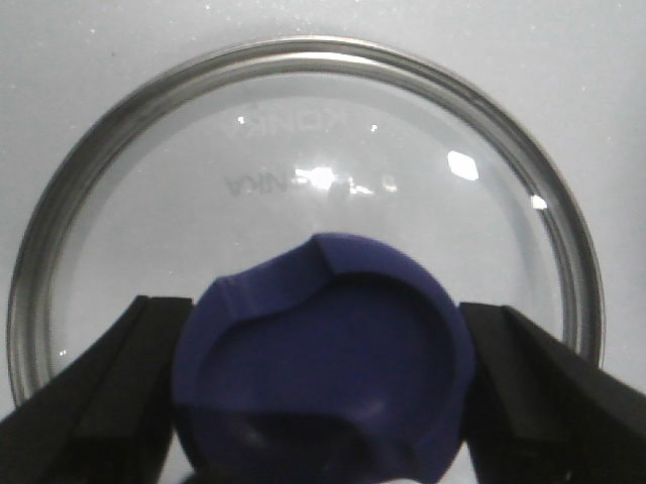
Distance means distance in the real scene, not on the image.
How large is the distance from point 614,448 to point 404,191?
108 millimetres

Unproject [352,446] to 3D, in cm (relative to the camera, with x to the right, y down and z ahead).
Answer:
(0.5, 3.8, 8.3)

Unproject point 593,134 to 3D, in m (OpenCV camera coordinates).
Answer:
(0.093, -0.029, 0.172)

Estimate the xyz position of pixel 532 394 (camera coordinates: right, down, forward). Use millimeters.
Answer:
(35, 29, 83)

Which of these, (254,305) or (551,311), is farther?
(551,311)

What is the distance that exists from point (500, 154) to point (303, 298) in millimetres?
110

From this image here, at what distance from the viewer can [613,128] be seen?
173 mm

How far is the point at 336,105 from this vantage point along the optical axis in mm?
164

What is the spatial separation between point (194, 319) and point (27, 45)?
0.401 ft

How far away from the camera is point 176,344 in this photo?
0.294 feet

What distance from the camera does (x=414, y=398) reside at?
0.285 ft

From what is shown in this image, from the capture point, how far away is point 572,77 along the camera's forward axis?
0.559 feet

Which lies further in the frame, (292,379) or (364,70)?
(364,70)

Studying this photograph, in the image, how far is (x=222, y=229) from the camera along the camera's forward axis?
6.44 inches

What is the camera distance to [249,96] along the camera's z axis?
0.16 m

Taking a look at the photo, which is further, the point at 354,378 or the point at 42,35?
the point at 42,35

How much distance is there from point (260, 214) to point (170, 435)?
86 millimetres

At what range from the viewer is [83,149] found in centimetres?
15.8

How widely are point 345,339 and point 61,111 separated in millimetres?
125

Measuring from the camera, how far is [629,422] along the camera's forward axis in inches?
2.70

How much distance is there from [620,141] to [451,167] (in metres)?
0.06
